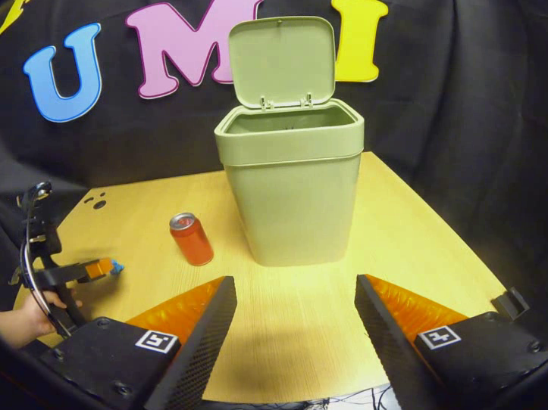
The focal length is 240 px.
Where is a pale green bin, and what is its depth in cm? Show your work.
Pixel: (289, 135)
Endpoints: (216, 141), (363, 141)
Size in the image = 363 − 216 = 147 px
Physical size ≈ 18.4 cm
Depth = focal length × physical size / size in the image = 240 × 18.4 / 147 = 30.0 cm
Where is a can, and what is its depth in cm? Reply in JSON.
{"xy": [188, 234], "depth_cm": 38.6}
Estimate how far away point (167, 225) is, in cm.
54.4
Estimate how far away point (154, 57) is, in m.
0.460
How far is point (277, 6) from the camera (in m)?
0.441
